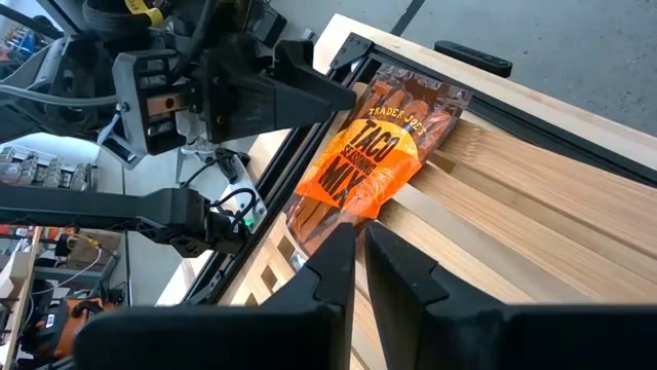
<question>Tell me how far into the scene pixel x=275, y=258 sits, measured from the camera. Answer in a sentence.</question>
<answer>Seen from the camera, pixel x=275, y=258 lies at a depth of 24.7 cm.</answer>
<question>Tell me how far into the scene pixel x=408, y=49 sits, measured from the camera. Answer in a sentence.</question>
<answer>Looking through the camera, pixel x=408, y=49 is about 43.2 cm away.</answer>
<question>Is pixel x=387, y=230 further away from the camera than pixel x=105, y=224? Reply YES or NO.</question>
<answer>NO.</answer>
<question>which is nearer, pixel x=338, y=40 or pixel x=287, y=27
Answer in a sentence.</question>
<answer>The nearer to the camera, of pixel x=338, y=40 and pixel x=287, y=27, is pixel x=338, y=40.</answer>
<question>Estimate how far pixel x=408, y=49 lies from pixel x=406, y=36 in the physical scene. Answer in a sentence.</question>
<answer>Pixel x=406, y=36 and pixel x=408, y=49 are 116.1 cm apart.</answer>
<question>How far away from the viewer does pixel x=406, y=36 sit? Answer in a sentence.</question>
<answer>The camera's distance to pixel x=406, y=36 comes out to 146.4 cm.</answer>
